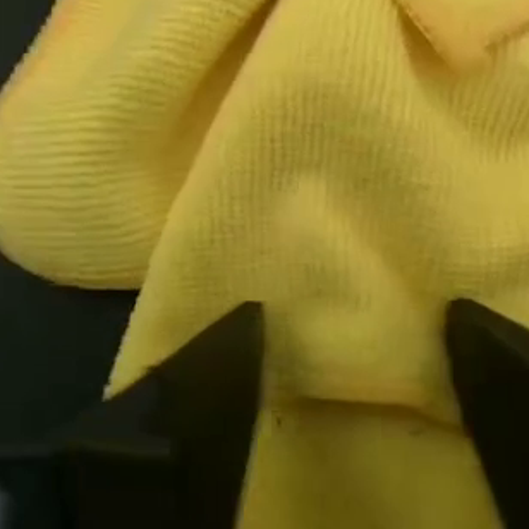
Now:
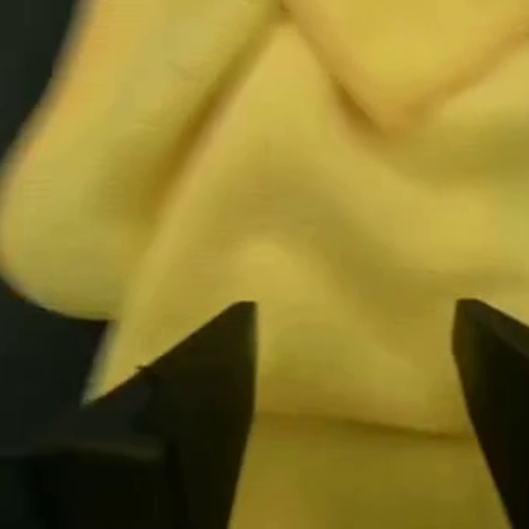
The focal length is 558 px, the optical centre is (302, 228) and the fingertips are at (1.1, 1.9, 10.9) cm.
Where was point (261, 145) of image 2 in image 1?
[305, 84]
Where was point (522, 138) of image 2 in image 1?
out of view
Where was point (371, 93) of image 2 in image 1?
[440, 25]
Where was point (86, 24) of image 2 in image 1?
out of view
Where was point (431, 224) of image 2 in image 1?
[506, 185]
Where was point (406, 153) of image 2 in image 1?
[476, 101]
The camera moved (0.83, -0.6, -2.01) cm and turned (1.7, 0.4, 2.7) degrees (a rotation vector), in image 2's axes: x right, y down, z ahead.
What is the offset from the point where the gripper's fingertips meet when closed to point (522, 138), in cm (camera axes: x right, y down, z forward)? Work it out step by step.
In image 1: out of view, so can't triangulate
Depth by eye: about 12.9 cm
Right of the camera = (x - centre x) * depth / focal length = (522 - 302) * 12.9 / 558 = 5.1 cm
Down from the camera = (y - centre y) * depth / focal length = (138 - 228) * 12.9 / 558 = -2.1 cm
Offset = (right, down, depth) - fingertips = (5.1, -2.1, 12.9) - (1.1, 1.9, 10.9) = (4.0, -4.0, 2.0) cm
Would the fingertips close on that exact spot? no
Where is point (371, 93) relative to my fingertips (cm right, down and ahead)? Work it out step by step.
In image 1: (440, 25)
Lens distortion: small
Corrected for the turn = (440, 25) rotated by (-1.7, -0.4, -2.7) degrees = (425, 38)
Shift in y = 38 - 93 = -55 px
Pixels from centre = 38 - 228 = -190 px
Depth = (focal length * move down - pixels from centre * move ahead) / shift = (558 * (-0.6) - (-190) * (-2.01)) / (-55) = (-334.8 - 381.9) / (-55) = -716.7 / (-55) = 13.0 cm
Right of the camera = (x - centre x) * depth / focal length = (371 - 302) * 13.0 / 558 = 1.6 cm
Down from the camera = (y - centre y) * depth / focal length = (93 - 228) * 13.0 / 558 = -3.1 cm
Offset = (right, down, depth) - fingertips = (1.6, -3.1, 13.0) - (1.1, 1.9, 10.9) = (0.5, -5.0, 2.1) cm
Would the fingertips close on that exact spot? no
